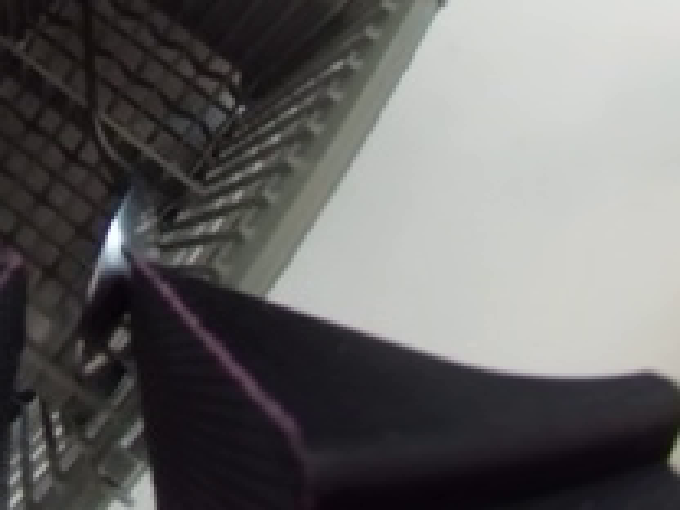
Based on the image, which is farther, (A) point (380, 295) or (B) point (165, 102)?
(A) point (380, 295)

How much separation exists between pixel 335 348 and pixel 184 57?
0.174 m

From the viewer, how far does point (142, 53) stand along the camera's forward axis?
21.8cm

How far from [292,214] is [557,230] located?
0.187 m

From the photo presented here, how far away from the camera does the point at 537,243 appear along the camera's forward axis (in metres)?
0.285

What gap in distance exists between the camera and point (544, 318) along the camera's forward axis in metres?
0.286

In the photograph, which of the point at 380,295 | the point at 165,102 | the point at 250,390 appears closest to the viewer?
the point at 250,390

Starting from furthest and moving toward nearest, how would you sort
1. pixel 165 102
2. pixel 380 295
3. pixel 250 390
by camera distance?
pixel 380 295 > pixel 165 102 > pixel 250 390

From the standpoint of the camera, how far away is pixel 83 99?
0.211 metres

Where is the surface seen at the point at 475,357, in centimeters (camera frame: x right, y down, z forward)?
(5.2, 3.9, 27.2)

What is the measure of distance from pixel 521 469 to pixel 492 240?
23.2 cm

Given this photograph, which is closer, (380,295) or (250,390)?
(250,390)

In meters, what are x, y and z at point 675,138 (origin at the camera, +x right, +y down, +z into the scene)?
(0.162, -0.043, 0.324)

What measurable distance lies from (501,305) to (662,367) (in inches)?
4.07

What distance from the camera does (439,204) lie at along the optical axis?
26.7 centimetres

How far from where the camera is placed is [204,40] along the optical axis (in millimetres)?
218

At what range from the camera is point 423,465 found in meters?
0.045

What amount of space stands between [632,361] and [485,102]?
0.132m

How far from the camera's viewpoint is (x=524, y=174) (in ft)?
0.930

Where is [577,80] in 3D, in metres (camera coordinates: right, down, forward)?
(0.103, -0.066, 0.298)

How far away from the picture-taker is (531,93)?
0.287 metres

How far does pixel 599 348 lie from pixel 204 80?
19.6cm
